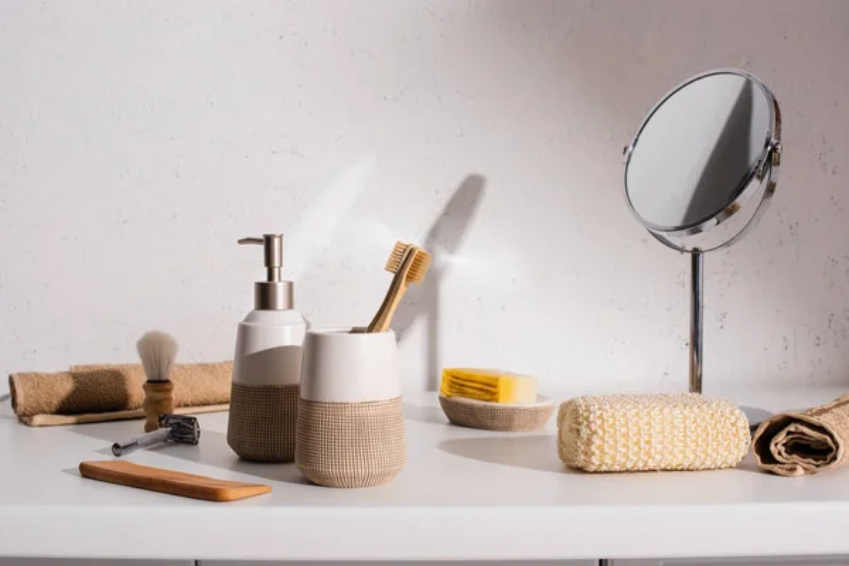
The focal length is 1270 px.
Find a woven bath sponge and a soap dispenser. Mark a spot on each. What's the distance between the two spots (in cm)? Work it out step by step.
Woven bath sponge: at (651, 433), depth ≈ 90.1 cm
Soap dispenser: at (266, 367), depth ≈ 95.1 cm
Gap in the image plane ≈ 28.3 cm
Depth gap = 95.1 - 90.1 = 5.0 cm
Total distance = √(gap in the image plane² + depth gap²) = √(28.3² + 5.0²) = 28.7 cm
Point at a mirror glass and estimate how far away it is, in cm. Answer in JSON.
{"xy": [698, 150], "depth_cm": 111.0}
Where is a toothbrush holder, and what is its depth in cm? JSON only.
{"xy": [350, 409], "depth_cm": 86.4}
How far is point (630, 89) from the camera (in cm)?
136.0
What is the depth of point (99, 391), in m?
1.14
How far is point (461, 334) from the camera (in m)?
1.35
